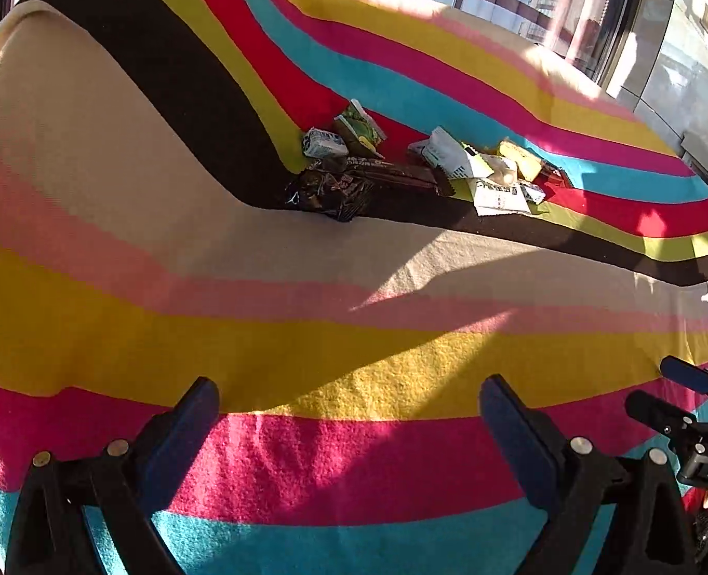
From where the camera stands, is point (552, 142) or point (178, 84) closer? point (178, 84)
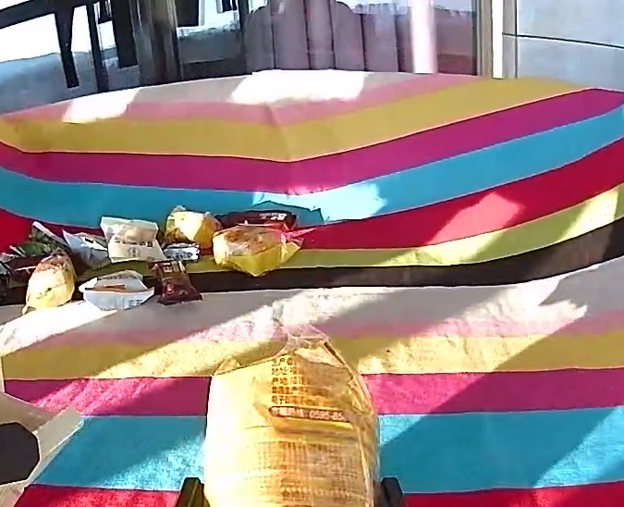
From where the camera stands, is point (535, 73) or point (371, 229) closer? point (371, 229)
